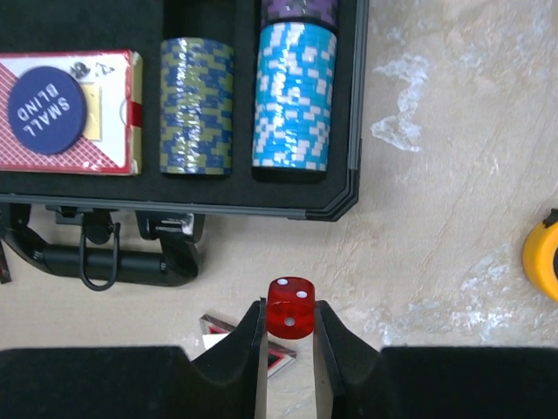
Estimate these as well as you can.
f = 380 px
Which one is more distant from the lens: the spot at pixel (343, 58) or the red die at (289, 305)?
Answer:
The spot at pixel (343, 58)
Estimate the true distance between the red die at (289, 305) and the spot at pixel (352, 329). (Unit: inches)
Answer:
5.2 in
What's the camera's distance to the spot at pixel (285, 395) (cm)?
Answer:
26.1 cm
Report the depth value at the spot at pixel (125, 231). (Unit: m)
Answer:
0.276 m
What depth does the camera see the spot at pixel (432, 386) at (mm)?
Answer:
30 mm
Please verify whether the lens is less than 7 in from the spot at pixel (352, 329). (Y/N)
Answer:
N
